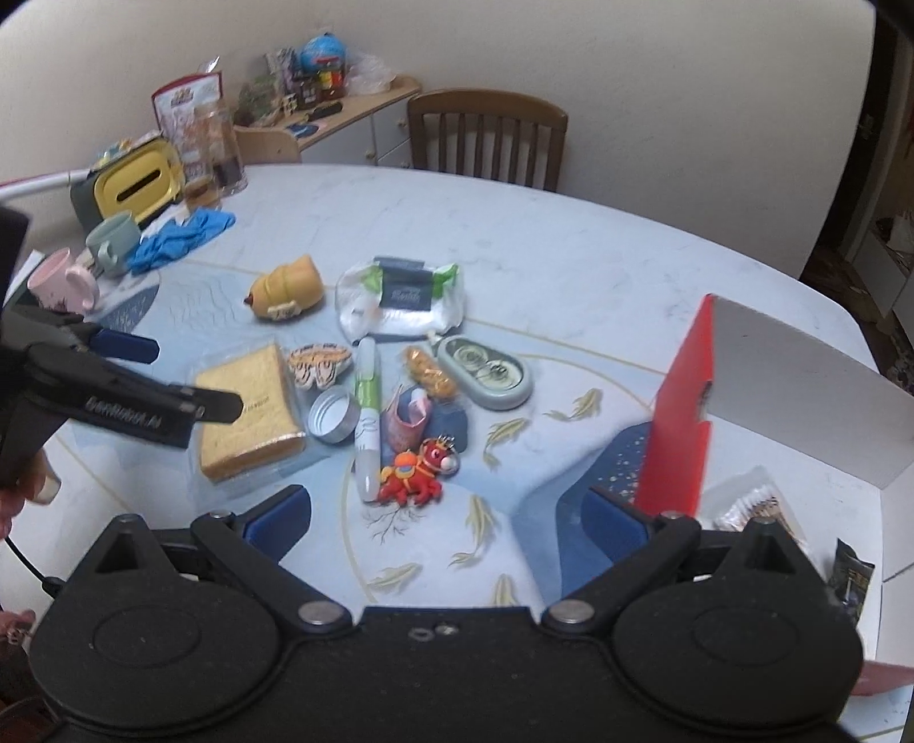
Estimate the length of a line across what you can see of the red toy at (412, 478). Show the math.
Actual span: about 6.0 cm
Edge pixels: (377, 497), (456, 456)
Span in pixels = sqrt((456 - 377)^2 + (497 - 456)^2) = 89 px
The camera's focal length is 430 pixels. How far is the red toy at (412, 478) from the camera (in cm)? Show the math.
Distance = focal length * actual span / span in pixels = 430 * 6.0 / 89 = 29.0 cm
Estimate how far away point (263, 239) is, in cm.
49.8
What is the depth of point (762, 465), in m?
0.27
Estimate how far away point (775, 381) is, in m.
0.25
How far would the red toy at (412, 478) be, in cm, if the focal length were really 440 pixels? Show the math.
Distance = focal length * actual span / span in pixels = 440 * 6.0 / 89 = 29.7 cm
